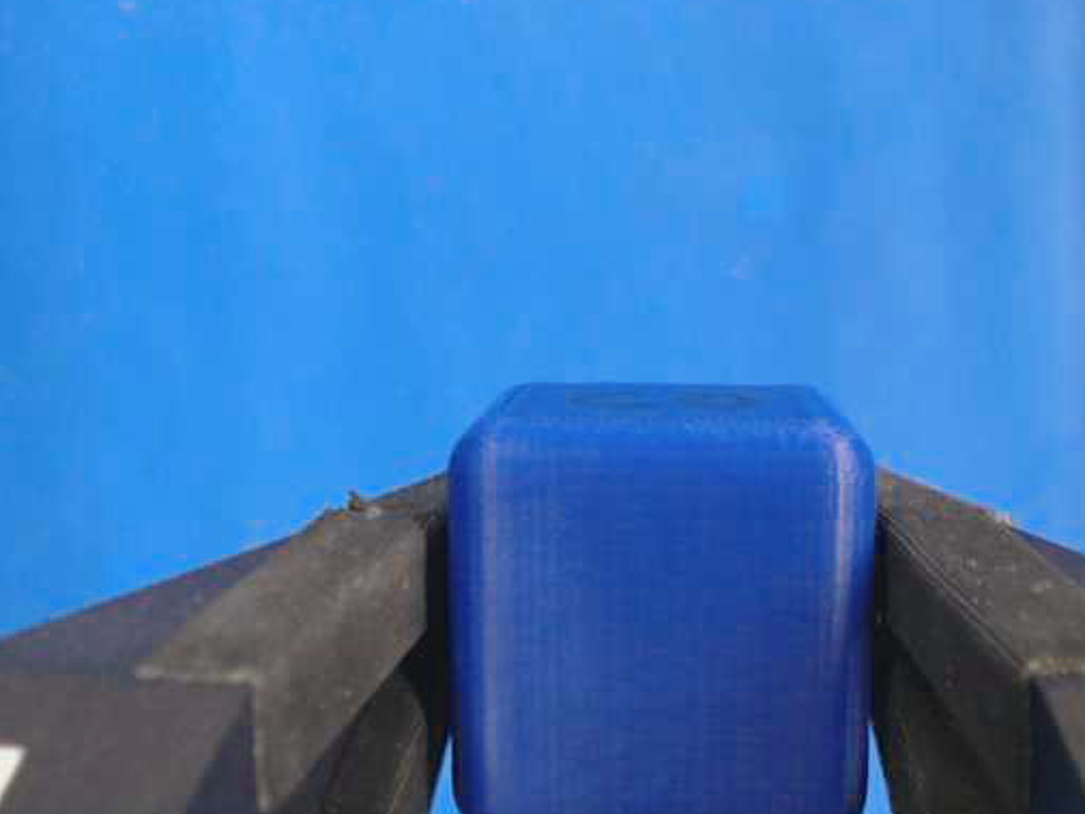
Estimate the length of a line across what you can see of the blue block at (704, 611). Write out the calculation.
True size ≈ 4.1 cm
Edge pixels: (447, 611), (871, 611)
Apparent size = 871 − 447 = 424 px
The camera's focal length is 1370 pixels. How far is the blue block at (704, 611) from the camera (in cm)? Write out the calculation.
Depth = focal length × true size / apparent size = 1370 × 4.1 / 424 = 13.2 cm
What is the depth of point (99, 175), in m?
0.36
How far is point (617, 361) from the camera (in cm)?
37.0
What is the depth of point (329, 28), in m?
0.36
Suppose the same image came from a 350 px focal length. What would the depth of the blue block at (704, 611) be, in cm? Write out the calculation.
Depth = focal length × true size / apparent size = 350 × 4.1 / 424 = 3.4 cm
